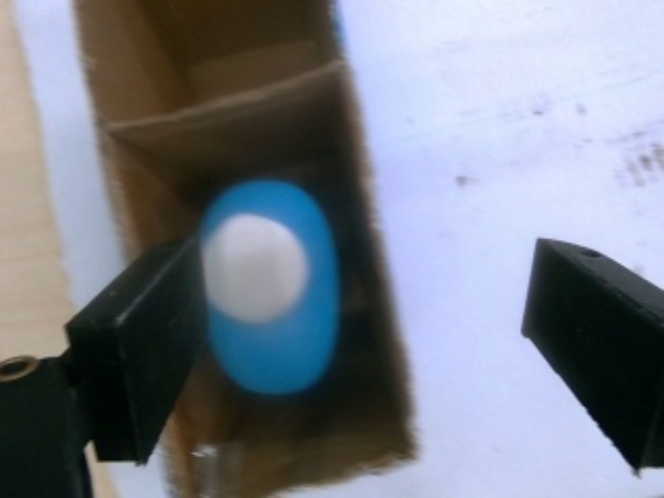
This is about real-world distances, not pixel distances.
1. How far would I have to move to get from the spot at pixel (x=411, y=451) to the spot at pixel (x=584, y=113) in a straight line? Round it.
approx 11 inches
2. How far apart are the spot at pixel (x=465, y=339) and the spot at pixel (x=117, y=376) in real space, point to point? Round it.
It comes to 12 inches.
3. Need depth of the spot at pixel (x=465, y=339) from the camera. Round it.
The depth is 13 inches.
